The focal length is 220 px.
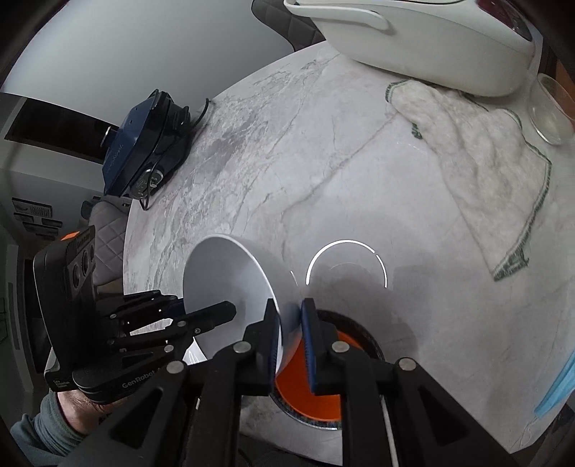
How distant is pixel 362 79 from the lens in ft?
0.834

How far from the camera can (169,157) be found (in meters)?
0.431

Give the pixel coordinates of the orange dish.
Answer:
[309, 395]

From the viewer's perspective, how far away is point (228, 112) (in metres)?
0.410

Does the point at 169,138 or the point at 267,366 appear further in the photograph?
the point at 169,138

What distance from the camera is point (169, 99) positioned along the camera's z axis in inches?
15.57

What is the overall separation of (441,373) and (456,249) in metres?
0.137

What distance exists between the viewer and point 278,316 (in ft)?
0.355

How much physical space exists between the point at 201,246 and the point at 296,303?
0.270 ft

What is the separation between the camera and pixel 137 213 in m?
0.610

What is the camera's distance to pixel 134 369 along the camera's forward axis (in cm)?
9.4

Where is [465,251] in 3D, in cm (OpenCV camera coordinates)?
(18.4, 0.2, 17.5)

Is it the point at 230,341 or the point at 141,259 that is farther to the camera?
the point at 141,259

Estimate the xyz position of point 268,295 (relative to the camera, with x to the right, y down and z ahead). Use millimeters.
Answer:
(-16, 37, 169)

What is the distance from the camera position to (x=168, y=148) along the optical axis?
16.32 inches

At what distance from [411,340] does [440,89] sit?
316 millimetres

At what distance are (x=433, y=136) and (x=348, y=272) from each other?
0.187 m

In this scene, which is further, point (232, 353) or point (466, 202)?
point (466, 202)
